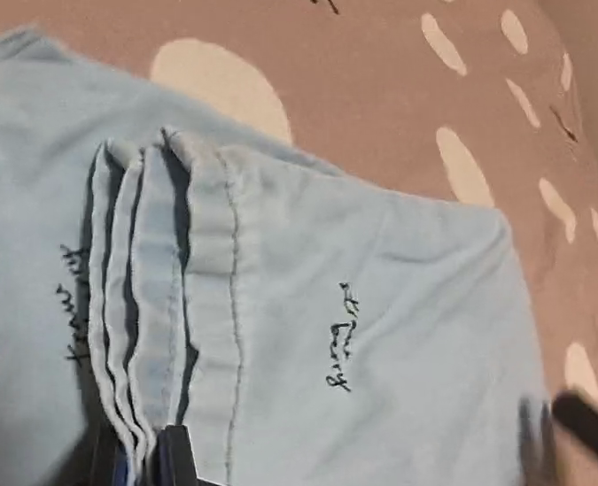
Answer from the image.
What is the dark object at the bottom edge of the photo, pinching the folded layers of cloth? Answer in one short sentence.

It appears to be the gripper holding the cloth.

Need to know the nearer one: the spot at pixel (x=304, y=312) or the spot at (x=146, y=263). Return JSON.

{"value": "spot at (x=146, y=263)"}

Give the depth of the spot at pixel (x=1, y=227) relative to the camera. I need it in centimetres. Return JSON.

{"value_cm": 11.3}

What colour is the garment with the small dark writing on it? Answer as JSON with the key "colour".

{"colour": "light blue"}

Which is at less depth: the spot at pixel (x=392, y=354) or the spot at pixel (x=549, y=399)? Return JSON.

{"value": "spot at pixel (x=392, y=354)"}

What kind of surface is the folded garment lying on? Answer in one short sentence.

It is lying on a pinkish-brown fabric with cream-coloured spots.

